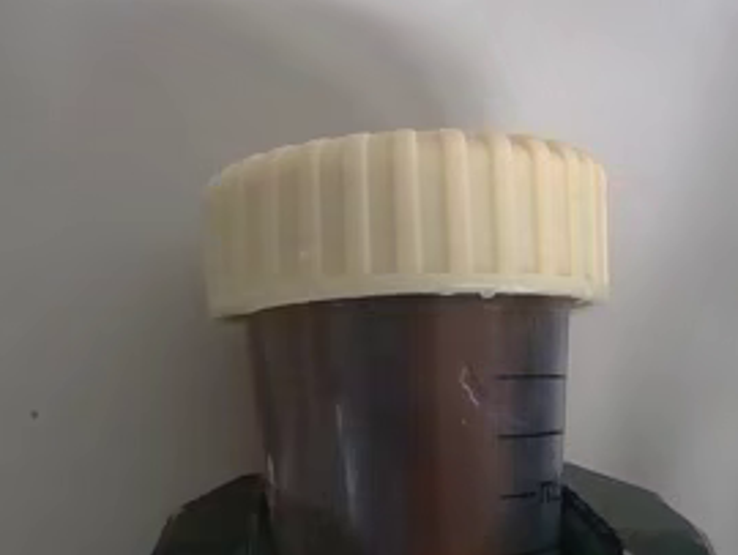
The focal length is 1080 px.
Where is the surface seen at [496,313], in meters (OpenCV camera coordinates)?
(0.009, 0.003, 0.081)

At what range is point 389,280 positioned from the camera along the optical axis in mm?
79

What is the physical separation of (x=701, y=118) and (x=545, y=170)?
5.2cm

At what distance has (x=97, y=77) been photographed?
10.0 centimetres

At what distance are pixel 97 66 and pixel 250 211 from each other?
2.7 centimetres

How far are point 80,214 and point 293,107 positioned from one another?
0.023m

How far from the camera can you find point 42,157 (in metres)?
0.097

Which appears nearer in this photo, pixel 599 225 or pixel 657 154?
pixel 599 225

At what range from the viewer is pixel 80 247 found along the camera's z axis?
9.7cm

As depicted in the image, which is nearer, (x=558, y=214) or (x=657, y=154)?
(x=558, y=214)

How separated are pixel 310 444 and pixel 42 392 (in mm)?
29

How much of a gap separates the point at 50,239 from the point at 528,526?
0.161ft

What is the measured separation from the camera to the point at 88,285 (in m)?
0.097

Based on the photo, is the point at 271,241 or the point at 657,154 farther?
the point at 657,154

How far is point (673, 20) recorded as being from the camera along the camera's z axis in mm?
127

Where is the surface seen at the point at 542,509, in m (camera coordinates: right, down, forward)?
(0.013, 0.018, 0.083)

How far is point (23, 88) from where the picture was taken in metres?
0.097

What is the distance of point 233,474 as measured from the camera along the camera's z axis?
0.100m

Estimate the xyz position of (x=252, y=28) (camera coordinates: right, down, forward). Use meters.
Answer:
(-0.011, -0.023, 0.105)

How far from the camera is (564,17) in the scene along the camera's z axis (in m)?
0.121
